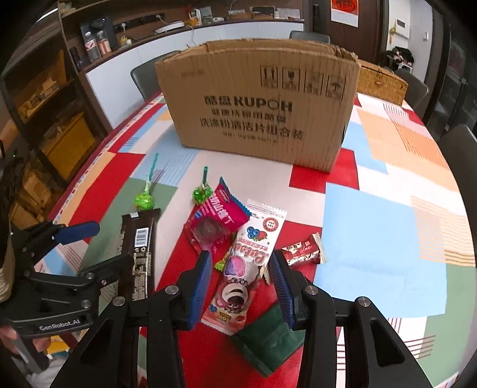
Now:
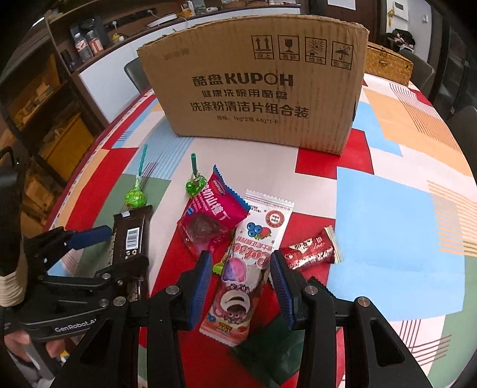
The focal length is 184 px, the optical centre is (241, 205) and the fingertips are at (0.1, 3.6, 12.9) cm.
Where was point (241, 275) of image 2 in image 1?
[241, 270]
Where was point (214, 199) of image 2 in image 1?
[220, 206]
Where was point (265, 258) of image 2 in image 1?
[262, 256]
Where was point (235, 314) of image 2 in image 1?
[234, 304]
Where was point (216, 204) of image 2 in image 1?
[222, 210]
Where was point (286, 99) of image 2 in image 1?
[285, 122]
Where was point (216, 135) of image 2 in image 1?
[220, 149]
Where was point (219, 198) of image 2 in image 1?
[224, 205]
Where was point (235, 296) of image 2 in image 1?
[235, 288]
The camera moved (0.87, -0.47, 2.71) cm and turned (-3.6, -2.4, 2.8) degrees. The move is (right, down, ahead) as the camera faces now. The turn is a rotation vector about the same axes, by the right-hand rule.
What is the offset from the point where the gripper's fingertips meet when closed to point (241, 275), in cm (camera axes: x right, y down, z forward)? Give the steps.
Match in image 1: (241, 270)
Lens distortion: small
Without the rotation = (241, 270) rotated by (3.6, 2.4, -2.8) degrees = (251, 257)
Shift in y = 257 − 275 = -18 px
Pixels from centre = 257 − 205 = 52 px
Depth = (focal length × move down − pixels from centre × move ahead) ÷ shift = (184 × (-0.47) − 52 × 2.71) ÷ (-18) = (-86.48 − 140.92) ÷ (-18) = -227.4 ÷ (-18) = 12.6 cm
Right of the camera ≈ 0.1 cm
Down from the camera ≈ 5.1 cm
Offset = (right, down, depth) − fingertips = (0.1, 5.1, 12.6) − (0.1, 3.6, 12.9) = (0.0, 1.5, -0.3) cm
Is that point where the fingertips would close? maybe
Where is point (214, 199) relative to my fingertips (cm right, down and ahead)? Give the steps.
Match in image 1: (220, 206)
Lens distortion: too large to triangulate
Depth by eye ≈ 14.1 cm
Right of the camera = (x − centre x) × depth ÷ focal length = (214 − 241) × 14.1 ÷ 184 = -2.1 cm
Down from the camera = (y − centre y) × depth ÷ focal length = (199 − 205) × 14.1 ÷ 184 = -0.5 cm
Offset = (right, down, depth) − fingertips = (-2.1, -0.5, 14.1) − (0.1, 3.6, 12.9) = (-2.2, -4.1, 1.2) cm
Is that point where the fingertips would close? no
